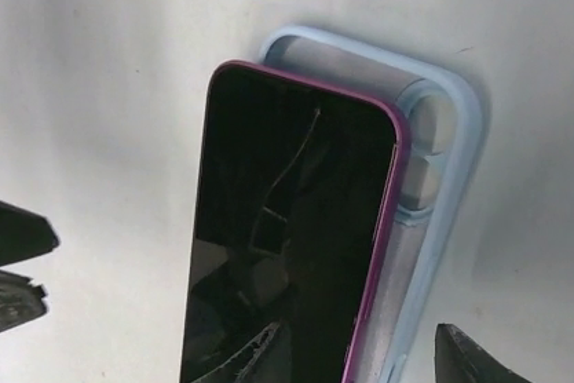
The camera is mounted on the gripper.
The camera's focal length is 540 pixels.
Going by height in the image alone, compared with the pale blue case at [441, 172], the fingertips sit lower.
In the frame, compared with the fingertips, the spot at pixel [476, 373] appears lower.
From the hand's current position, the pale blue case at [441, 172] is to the right.
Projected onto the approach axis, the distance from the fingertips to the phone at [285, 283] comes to 3 cm.
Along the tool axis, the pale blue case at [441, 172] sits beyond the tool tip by 4 cm.
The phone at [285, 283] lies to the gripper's left.
